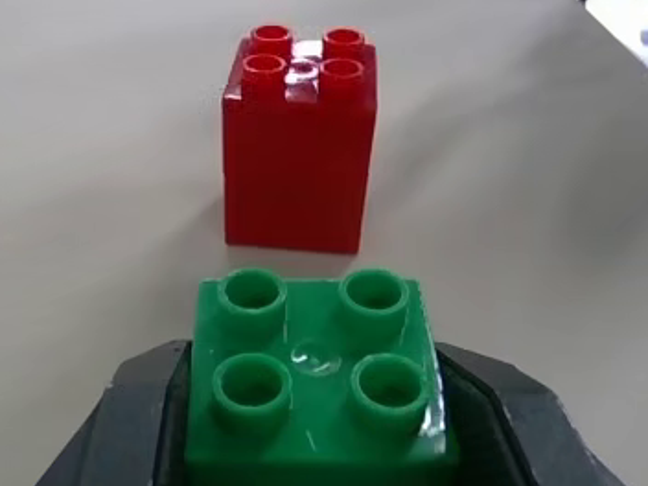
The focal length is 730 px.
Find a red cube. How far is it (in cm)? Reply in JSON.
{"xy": [300, 98], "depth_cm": 15.1}
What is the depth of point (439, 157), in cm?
20.2
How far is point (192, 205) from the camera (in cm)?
18.7
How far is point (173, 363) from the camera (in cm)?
8.9
